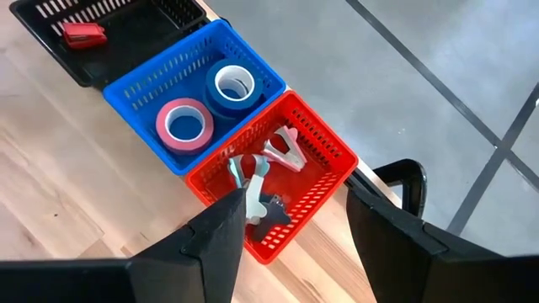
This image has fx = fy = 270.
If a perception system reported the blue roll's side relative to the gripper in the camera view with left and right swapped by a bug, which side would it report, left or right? right
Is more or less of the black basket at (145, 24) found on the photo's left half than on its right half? more
